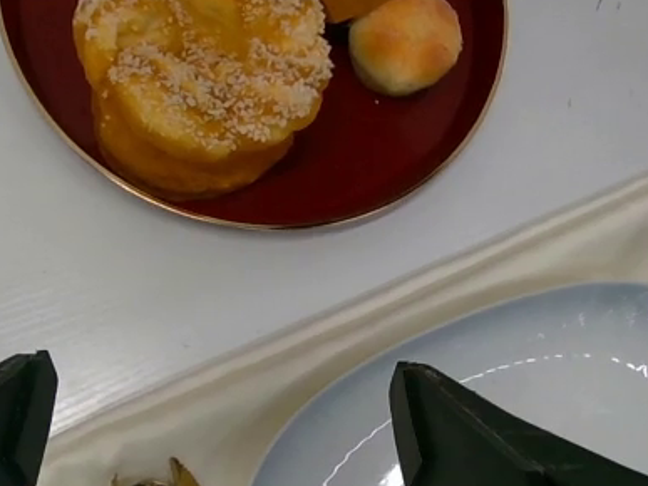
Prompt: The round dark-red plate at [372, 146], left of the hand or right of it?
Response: right

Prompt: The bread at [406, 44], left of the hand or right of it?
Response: right

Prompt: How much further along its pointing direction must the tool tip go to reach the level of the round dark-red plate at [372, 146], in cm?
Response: 23.8 cm

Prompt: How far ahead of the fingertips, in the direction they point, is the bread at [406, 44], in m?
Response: 0.263 m

